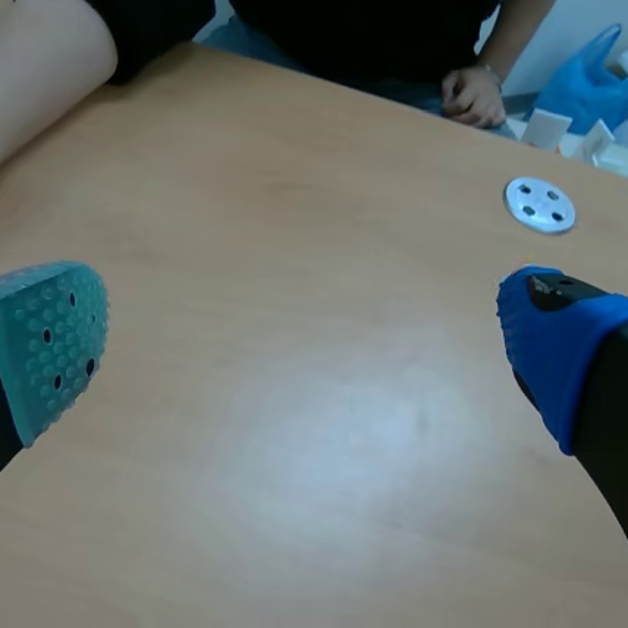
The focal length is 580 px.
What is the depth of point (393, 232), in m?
0.492
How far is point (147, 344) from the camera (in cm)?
37.9
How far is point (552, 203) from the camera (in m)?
0.561
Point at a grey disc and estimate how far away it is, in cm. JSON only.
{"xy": [539, 203], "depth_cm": 55.7}
